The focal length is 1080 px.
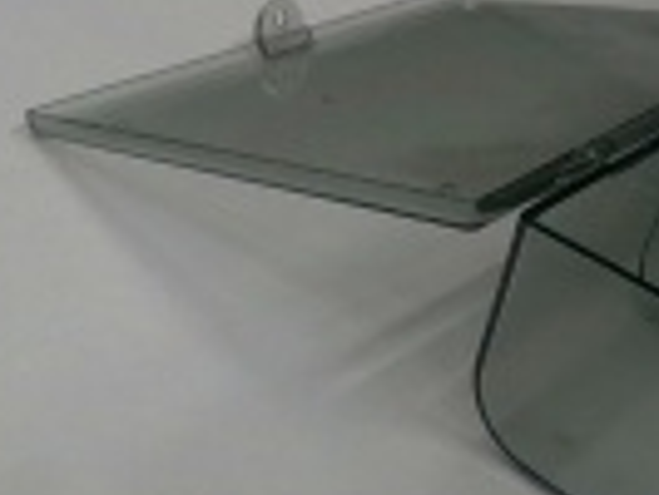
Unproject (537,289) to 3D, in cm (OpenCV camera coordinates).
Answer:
(3.2, 0.7, 16.8)

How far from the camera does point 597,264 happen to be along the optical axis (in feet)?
0.526

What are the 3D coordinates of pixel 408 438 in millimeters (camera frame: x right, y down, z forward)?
(14, 33, 188)

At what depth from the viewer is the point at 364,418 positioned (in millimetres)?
191

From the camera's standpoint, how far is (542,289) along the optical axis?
6.59 inches

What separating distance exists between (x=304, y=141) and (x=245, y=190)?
0.026 meters

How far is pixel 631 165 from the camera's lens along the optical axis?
0.193 meters

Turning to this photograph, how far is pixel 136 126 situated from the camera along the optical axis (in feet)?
0.848

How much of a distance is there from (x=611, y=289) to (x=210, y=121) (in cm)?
13.4

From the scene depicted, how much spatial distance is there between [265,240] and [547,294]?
0.081 m

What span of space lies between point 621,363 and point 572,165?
3.7cm

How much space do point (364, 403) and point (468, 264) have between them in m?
0.056

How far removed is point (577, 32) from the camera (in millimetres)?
346

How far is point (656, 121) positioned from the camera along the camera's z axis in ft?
0.665

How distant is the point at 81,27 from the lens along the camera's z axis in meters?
0.307

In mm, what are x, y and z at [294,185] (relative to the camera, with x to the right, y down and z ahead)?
(-7, -11, 198)

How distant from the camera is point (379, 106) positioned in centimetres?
28.8
